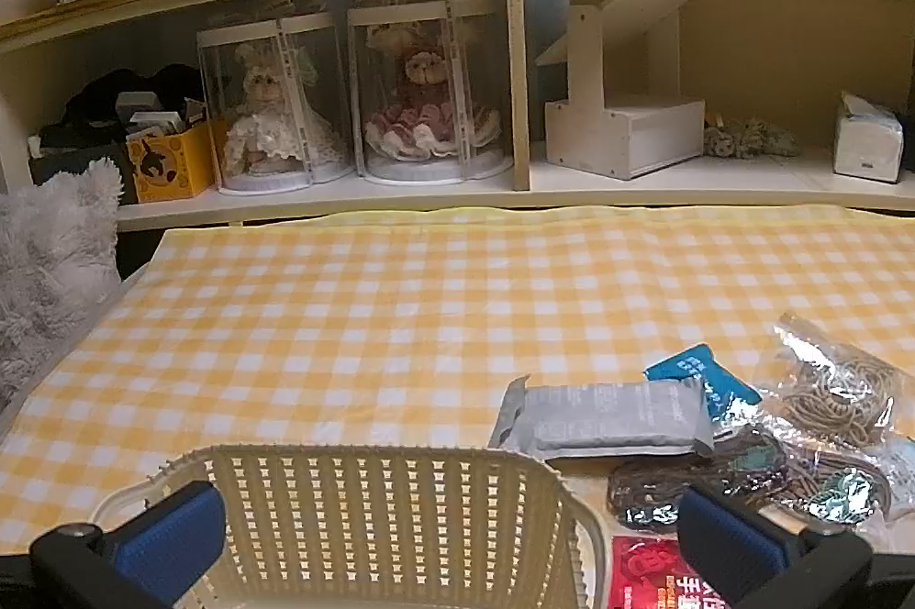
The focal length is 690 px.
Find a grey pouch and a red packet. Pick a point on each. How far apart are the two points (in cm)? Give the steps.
Grey pouch: at (582, 418), depth ≈ 43.3 cm
Red packet: at (653, 588), depth ≈ 33.8 cm
Gap across the image ≈ 8.5 cm
Depth gap = 43.3 − 33.8 = 9.5 cm
Total distance = √(gap across the image² + depth gap²) = √(8.5² + 9.5²) = 12.7 cm
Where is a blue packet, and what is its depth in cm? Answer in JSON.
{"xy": [730, 402], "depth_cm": 45.8}
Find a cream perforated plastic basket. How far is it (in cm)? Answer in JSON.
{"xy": [362, 559], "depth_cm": 32.7}
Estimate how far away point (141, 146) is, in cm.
81.6
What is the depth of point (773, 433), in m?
0.427
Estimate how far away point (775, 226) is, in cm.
68.4
